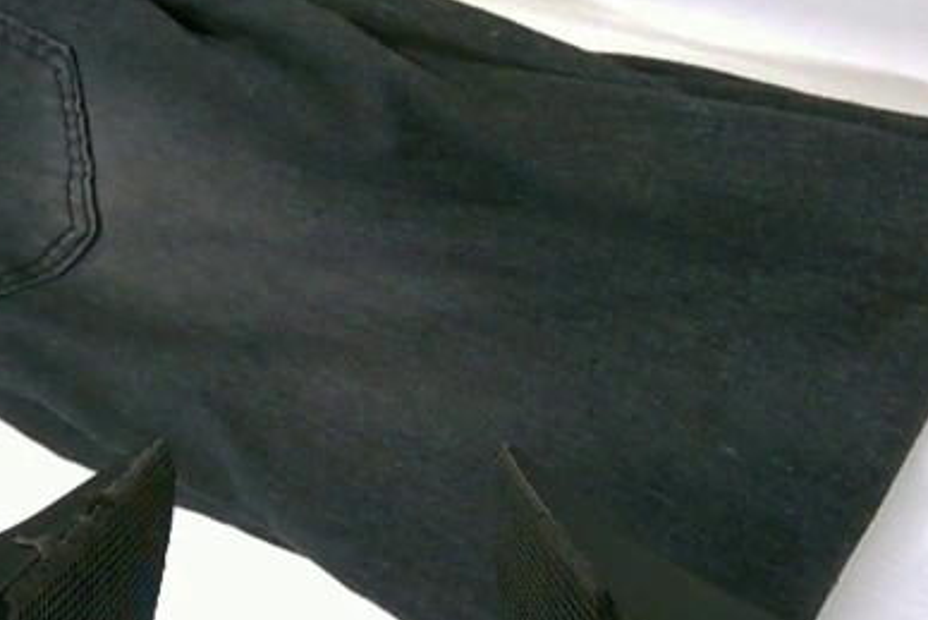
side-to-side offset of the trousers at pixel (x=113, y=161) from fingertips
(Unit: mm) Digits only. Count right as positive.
-80

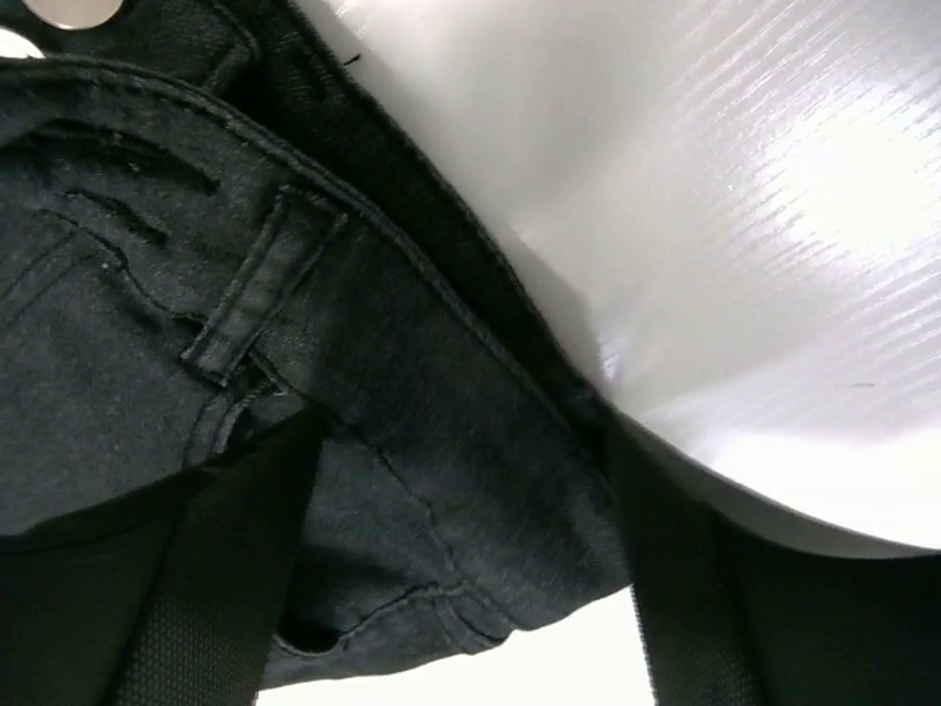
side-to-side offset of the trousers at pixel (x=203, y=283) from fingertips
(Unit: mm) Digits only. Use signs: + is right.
-55

